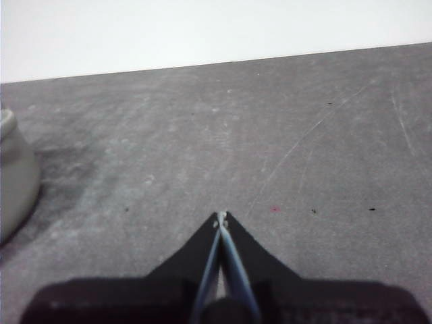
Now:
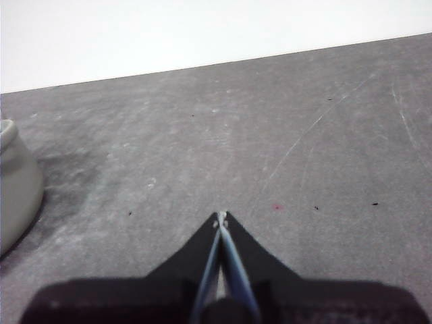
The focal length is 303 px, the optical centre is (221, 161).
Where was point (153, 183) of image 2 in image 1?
[151, 181]
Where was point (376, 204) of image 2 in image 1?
[373, 209]
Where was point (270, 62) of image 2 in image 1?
[271, 64]
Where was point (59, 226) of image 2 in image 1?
[55, 220]
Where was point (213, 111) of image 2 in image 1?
[213, 110]
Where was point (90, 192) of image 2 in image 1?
[86, 187]
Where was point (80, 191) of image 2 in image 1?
[77, 185]
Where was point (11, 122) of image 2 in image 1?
[10, 112]
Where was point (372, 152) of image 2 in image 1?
[370, 157]
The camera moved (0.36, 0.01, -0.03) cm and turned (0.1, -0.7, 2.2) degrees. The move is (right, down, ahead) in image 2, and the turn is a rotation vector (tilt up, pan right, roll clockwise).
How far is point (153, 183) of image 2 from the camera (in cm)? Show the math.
Same point in image 1: (151, 181)
Lens distortion: small
Without the rotation = (151, 181) rotated by (-0.1, 0.7, -2.2) degrees = (156, 184)
Shift in x = 156 - 153 = 3 px, too small to triangulate
Depth ~ 37.0 cm
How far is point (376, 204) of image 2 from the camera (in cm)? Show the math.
Same point in image 1: (373, 209)
Lens distortion: small
Without the rotation = (373, 209) rotated by (-0.1, 0.7, -2.2) degrees = (379, 204)
Shift in x = 379 - 376 = 3 px, too small to triangulate
Depth ~ 28.4 cm
